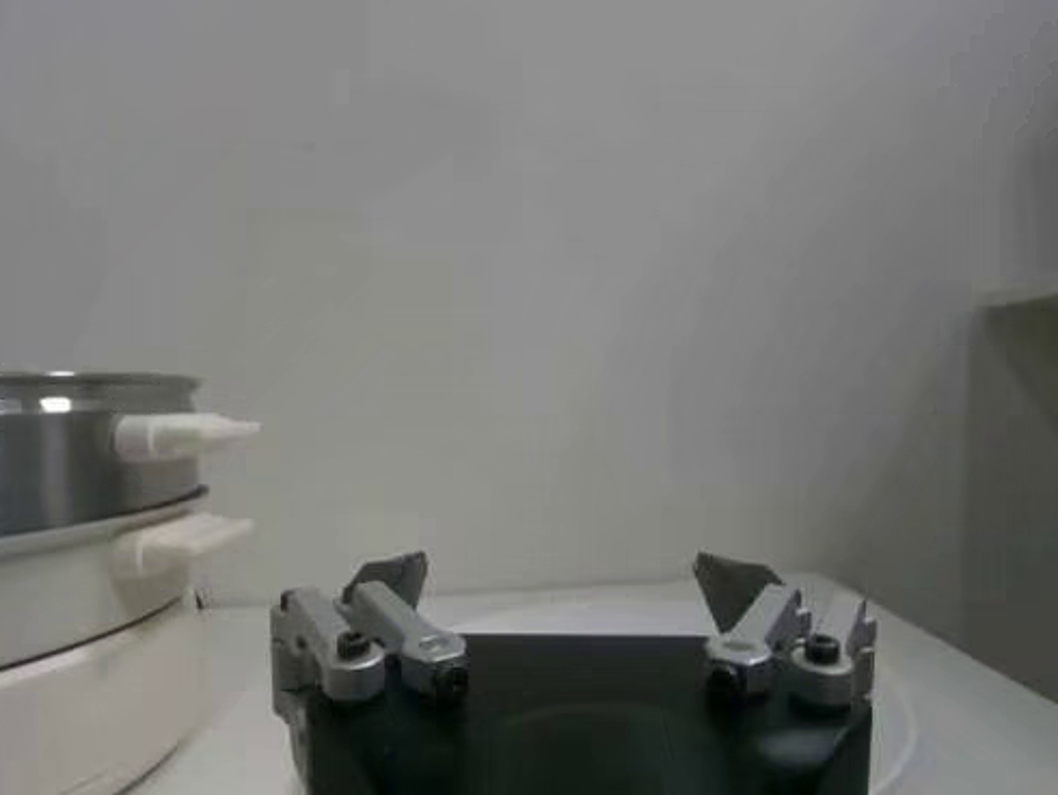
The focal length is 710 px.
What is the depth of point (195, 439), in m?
0.367
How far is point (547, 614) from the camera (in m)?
0.634
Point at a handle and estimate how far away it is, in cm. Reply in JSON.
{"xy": [160, 547], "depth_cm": 35.7}
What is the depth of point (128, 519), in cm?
35.9
